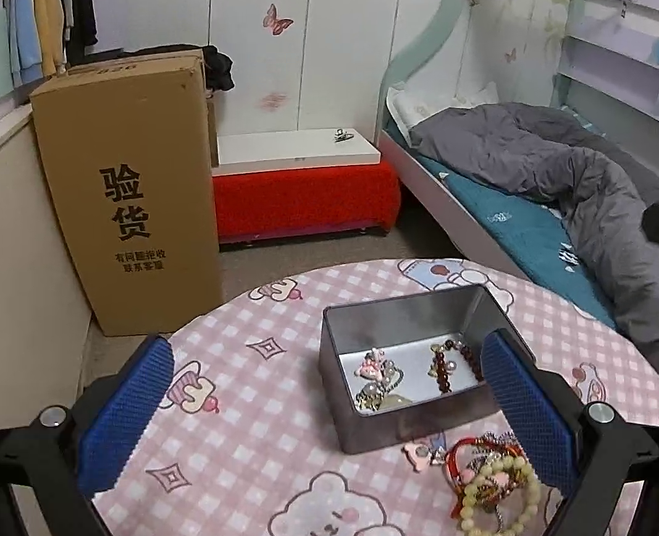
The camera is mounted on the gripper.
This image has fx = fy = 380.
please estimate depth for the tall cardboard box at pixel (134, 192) Approx. 86.7 cm
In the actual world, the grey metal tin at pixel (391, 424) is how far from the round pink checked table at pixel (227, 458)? Approx. 12.0 cm
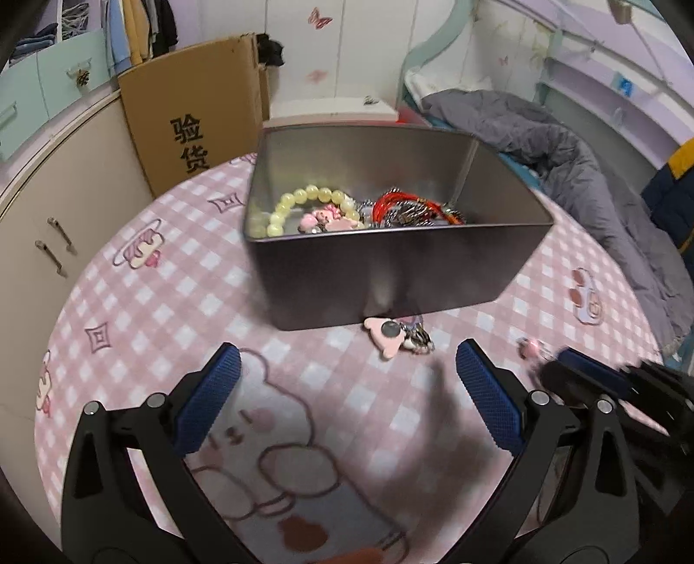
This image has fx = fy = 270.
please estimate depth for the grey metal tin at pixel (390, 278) Approx. 11.1 cm
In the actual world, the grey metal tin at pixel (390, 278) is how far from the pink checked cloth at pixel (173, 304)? Approx. 12.8 cm
